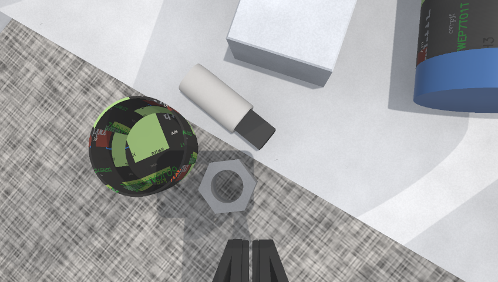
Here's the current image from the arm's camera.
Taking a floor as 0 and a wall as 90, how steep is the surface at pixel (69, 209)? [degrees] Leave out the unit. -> 0
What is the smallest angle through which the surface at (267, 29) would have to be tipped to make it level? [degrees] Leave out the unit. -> 0
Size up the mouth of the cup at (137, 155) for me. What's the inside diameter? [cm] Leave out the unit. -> 4
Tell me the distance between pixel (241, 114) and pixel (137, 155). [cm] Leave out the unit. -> 6
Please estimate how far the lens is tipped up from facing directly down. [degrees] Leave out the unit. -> 6
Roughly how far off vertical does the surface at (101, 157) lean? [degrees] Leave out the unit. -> 2
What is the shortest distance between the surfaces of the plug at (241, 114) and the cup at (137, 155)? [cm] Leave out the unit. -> 1
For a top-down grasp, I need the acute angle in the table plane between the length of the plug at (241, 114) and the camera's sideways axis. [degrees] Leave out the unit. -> 39
